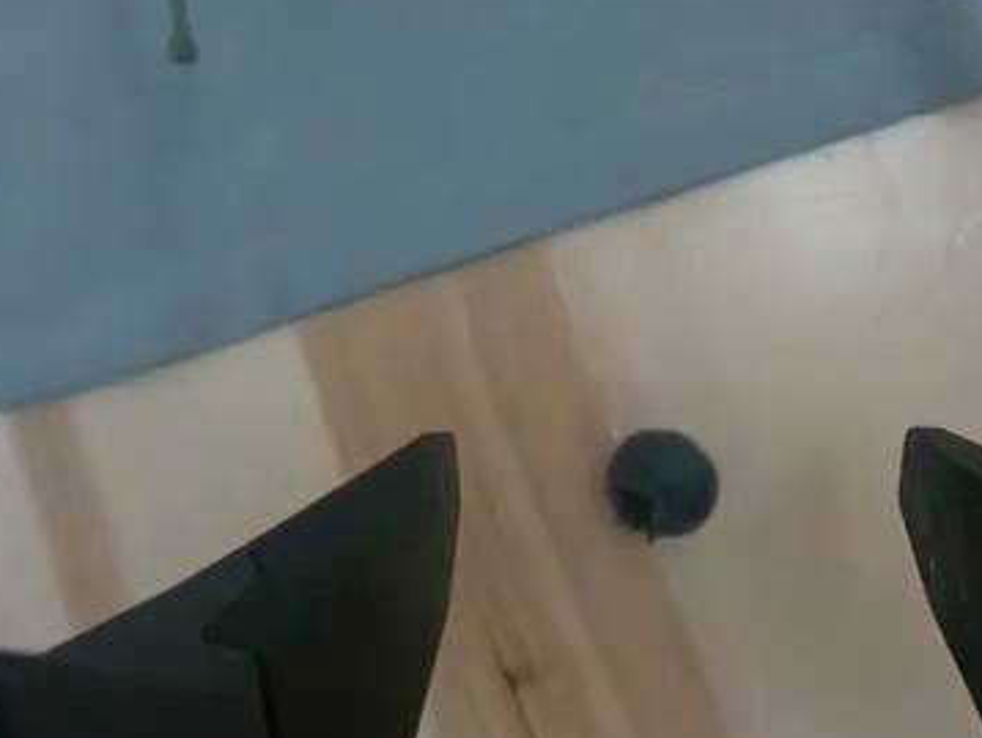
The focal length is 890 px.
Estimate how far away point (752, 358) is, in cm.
13.1
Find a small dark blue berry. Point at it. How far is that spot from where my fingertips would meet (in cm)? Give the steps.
Where the fingertips would meet: pixel (684, 461), depth ≈ 10.9 cm
Small dark blue berry: pixel (665, 484), depth ≈ 11.9 cm
Ahead = object depth − fingertip depth = 11.9 − 10.9 = 1.0 cm
Right of the fingertips ≈ -0.2 cm
Down from the fingertips ≈ 0.5 cm
Total distance = √(ahead² + right² + down²) = √(1.0² + (-0.2)² + 0.5²) = 1.1 cm
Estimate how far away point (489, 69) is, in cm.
13.1
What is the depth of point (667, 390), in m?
0.130
